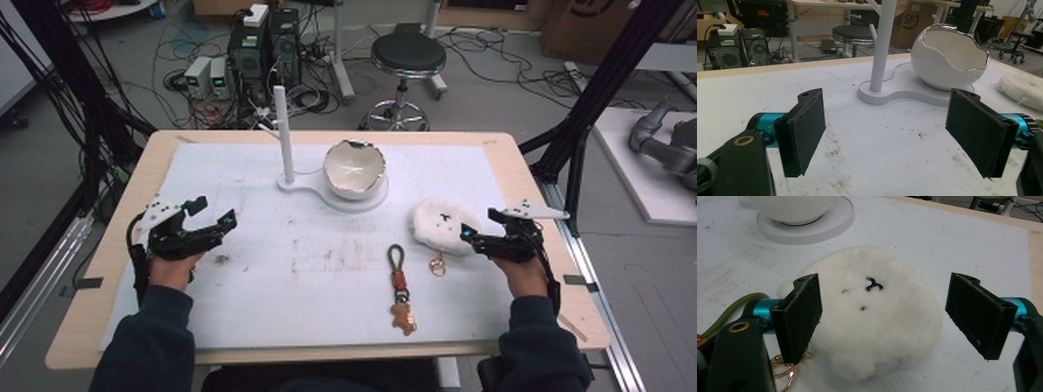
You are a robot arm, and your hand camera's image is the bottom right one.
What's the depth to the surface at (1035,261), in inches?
9.2 in
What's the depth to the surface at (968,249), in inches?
10.0 in
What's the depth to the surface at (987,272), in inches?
8.8 in
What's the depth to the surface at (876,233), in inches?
11.2 in
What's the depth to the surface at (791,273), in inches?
9.0 in
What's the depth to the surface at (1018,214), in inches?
59.5 in
